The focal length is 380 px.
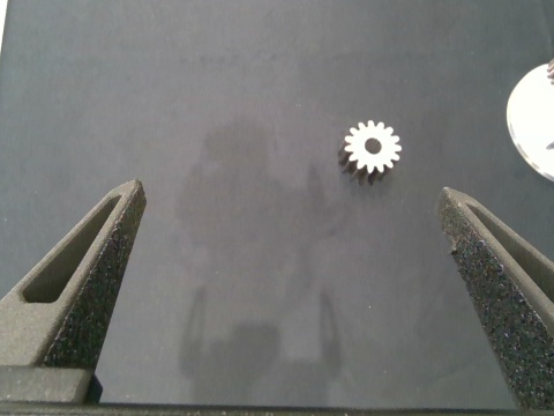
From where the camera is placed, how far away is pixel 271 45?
0.396m

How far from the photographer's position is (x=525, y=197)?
0.368 metres

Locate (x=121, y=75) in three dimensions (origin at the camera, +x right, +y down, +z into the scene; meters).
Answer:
(-0.159, -0.135, 0.374)

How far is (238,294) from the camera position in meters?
0.326

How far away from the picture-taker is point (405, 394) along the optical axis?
314 millimetres

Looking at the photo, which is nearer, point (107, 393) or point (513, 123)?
point (107, 393)

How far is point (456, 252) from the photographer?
0.116 m

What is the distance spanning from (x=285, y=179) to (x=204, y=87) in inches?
5.02

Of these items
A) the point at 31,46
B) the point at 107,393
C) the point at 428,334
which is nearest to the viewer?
the point at 107,393

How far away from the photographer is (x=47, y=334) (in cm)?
6.7

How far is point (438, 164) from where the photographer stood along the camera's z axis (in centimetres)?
37.1

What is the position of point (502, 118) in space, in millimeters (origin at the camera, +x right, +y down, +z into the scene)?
(229, -91, 389)

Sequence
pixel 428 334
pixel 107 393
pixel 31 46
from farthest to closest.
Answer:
1. pixel 31 46
2. pixel 428 334
3. pixel 107 393

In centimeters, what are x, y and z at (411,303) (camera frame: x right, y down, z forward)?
(11.8, 8.4, 33.4)

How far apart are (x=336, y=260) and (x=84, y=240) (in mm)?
269

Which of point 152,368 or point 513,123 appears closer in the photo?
point 152,368

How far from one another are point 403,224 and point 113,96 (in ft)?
1.014

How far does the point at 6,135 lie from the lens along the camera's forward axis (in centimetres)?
34.9

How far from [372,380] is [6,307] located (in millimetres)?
304

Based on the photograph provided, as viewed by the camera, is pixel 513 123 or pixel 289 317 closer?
pixel 289 317

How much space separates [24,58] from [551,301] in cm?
46.6

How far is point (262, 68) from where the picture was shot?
387mm

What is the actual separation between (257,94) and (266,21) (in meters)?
0.090
